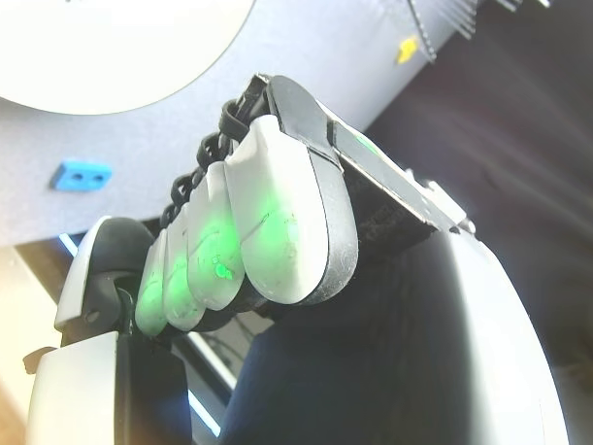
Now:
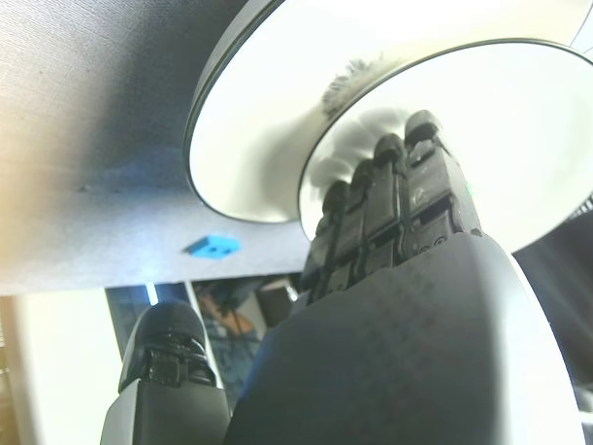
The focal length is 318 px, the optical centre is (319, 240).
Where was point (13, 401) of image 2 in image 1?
[0, 413]
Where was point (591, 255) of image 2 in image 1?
[495, 103]
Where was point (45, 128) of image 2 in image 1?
out of view
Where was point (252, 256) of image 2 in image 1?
[143, 187]
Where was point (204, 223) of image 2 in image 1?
[44, 146]
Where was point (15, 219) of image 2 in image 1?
out of view
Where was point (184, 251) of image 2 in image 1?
[51, 187]
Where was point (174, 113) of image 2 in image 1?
out of view
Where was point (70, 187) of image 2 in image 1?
out of view
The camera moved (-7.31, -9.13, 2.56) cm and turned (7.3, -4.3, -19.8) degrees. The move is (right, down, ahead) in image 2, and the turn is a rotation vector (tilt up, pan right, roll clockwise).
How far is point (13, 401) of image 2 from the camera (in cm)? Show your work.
In image 1: (0, 413)
Lens distortion: too large to triangulate
Estimated depth ≈ 46.7 cm
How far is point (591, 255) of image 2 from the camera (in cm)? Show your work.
In image 1: (495, 103)
Lens distortion: small
Corrected for the turn = (495, 103) rotated by (-7.3, 4.3, 19.8) degrees = (551, 214)
Disparity in y = 214 − 255 = -41 px
Pixels from centre = 214 − 240 = -26 px
Depth = (focal length × move down − pixels from centre × move ahead) / disparity = (318 × (-9.13) − (-26) × 2.56) / (-41) = (-2903.34 − (-66.56)) / (-41) = -2836.78 / (-41) = 69.2 cm
